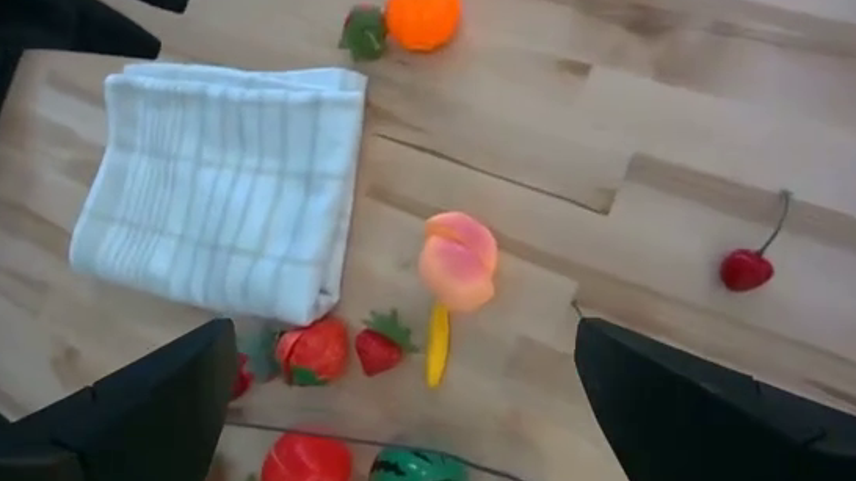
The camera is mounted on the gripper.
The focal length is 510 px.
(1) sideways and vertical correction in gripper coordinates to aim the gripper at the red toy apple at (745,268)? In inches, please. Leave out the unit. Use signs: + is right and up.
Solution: 7.5, -1.9
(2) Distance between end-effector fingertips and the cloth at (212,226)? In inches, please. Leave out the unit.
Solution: 12.0
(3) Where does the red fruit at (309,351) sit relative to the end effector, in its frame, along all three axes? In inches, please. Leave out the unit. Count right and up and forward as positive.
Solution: -2.1, -4.9, 7.7
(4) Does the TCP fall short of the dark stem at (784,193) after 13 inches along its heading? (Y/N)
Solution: N
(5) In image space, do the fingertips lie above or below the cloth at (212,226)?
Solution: below
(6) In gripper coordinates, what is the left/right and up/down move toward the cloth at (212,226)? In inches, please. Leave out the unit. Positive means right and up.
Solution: -5.2, -2.4
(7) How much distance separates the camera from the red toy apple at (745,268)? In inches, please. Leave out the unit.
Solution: 10.7
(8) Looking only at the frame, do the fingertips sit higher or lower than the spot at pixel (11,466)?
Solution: higher
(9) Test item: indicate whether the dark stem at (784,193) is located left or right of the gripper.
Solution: right
